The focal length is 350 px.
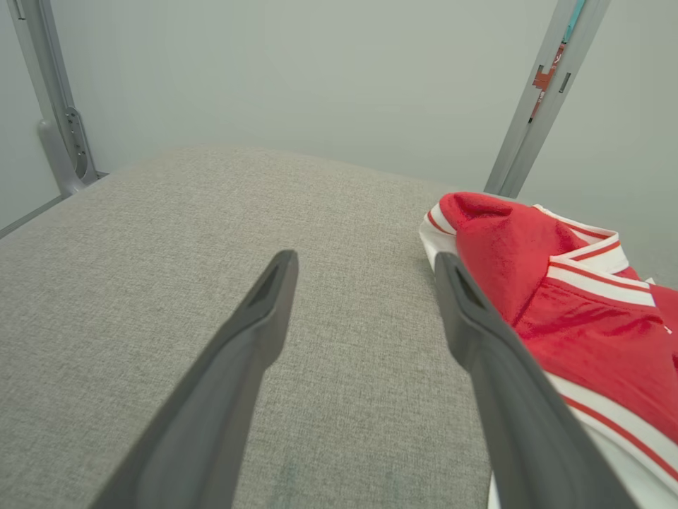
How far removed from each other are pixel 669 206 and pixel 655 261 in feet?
1.661

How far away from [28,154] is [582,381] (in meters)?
0.969

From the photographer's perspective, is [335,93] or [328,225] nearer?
[328,225]

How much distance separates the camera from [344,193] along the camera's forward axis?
0.366 meters

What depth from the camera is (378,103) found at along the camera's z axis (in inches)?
26.55

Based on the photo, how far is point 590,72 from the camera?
56.6 centimetres

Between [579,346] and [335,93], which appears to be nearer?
[579,346]

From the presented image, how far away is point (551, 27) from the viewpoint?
1.775 ft

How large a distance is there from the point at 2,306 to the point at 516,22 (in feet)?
2.464

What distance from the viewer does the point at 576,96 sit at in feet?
1.944

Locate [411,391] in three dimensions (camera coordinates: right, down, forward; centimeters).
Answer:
(4.2, 7.8, 19.7)

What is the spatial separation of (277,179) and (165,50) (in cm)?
55.4

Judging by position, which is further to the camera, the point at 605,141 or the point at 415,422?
the point at 605,141

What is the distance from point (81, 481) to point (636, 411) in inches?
10.42

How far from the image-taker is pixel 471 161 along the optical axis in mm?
703

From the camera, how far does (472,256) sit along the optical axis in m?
0.227

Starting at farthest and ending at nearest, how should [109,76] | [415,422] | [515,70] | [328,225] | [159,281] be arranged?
[109,76]
[515,70]
[328,225]
[159,281]
[415,422]

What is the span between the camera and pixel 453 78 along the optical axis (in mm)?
620

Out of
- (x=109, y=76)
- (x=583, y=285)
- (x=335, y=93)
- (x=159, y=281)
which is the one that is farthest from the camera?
(x=109, y=76)

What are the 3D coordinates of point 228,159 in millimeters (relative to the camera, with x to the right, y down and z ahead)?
(-134, -117, 420)

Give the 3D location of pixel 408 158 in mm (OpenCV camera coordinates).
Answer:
(152, -208, 727)

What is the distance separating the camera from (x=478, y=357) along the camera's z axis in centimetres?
7.4

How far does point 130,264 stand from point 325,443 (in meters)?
0.187
